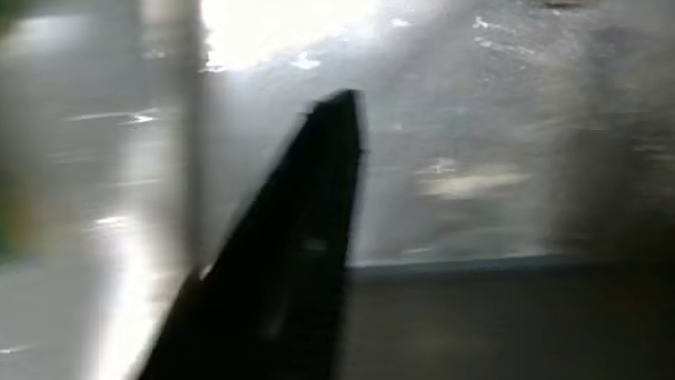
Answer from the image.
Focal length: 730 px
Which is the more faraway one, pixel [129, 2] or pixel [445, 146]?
pixel [445, 146]
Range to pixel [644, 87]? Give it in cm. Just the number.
52.8
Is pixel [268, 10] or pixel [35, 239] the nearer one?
pixel [35, 239]
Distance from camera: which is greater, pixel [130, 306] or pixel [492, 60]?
pixel [492, 60]
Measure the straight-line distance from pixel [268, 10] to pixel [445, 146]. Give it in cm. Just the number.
15.6
